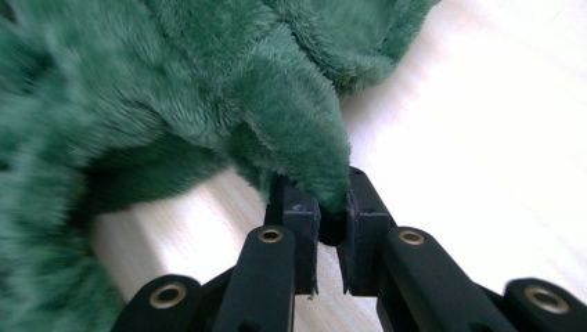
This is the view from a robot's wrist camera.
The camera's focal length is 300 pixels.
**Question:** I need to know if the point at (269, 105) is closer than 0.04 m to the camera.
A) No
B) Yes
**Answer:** A

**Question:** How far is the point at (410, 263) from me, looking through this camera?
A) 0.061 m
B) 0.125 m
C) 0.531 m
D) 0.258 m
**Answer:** A

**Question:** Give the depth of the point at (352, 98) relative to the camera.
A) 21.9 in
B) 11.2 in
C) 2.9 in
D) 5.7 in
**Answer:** D

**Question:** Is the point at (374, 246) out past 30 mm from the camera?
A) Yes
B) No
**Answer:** A

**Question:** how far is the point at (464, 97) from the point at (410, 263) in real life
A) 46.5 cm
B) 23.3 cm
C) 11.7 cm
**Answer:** C

